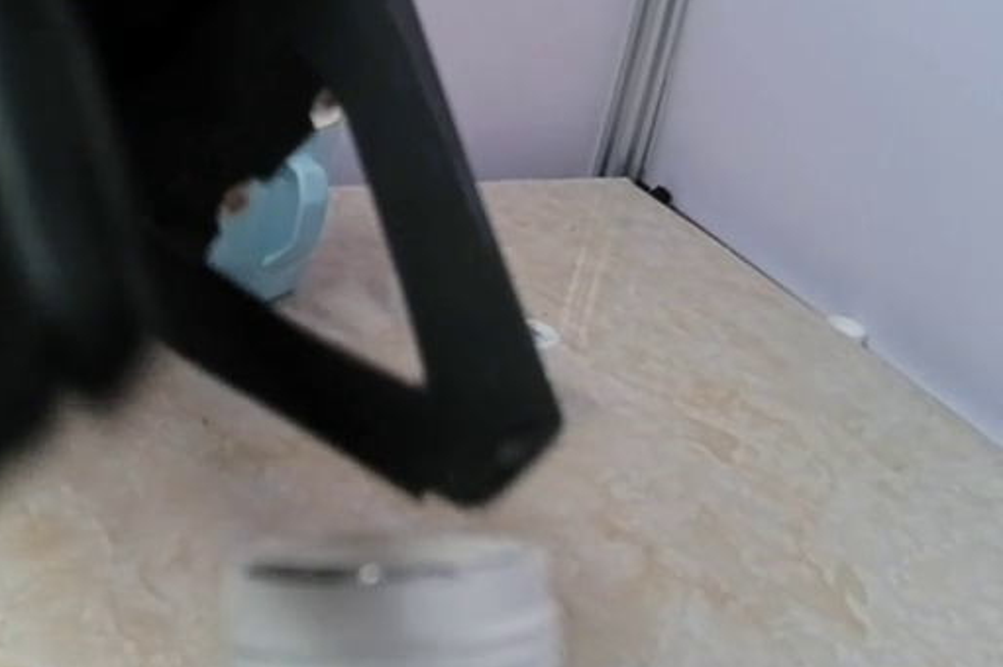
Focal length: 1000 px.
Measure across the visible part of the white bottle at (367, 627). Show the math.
Actual size ≈ 2.2 cm
Edges: (226, 627), (558, 627)
Size in the image = 558 - 226 = 332 px
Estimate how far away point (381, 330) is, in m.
0.565
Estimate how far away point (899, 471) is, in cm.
50.7
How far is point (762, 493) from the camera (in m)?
0.475
